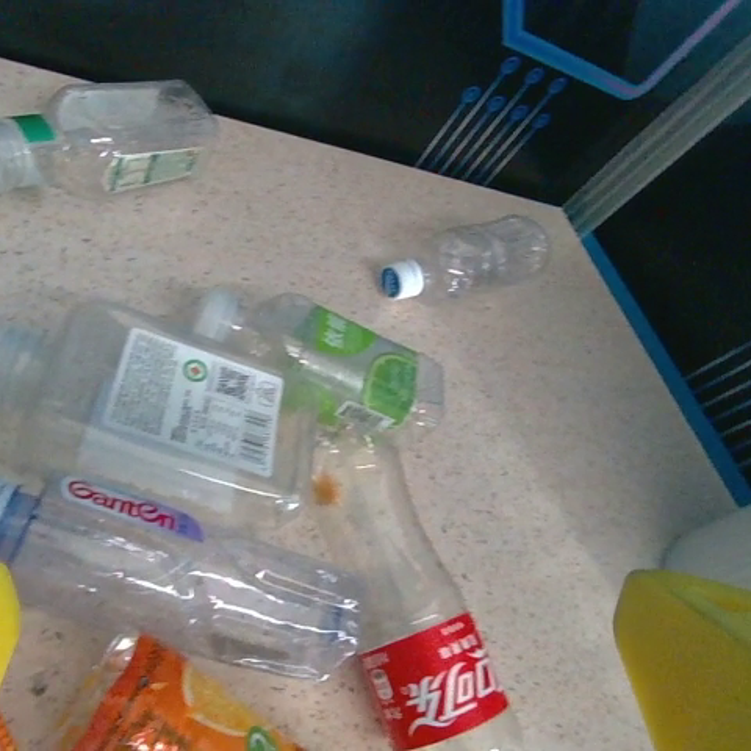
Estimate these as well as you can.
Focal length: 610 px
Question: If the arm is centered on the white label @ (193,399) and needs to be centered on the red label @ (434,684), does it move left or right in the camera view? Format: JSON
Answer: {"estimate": "right"}

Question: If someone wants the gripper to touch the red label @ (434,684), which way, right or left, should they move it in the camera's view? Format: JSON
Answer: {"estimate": "right"}

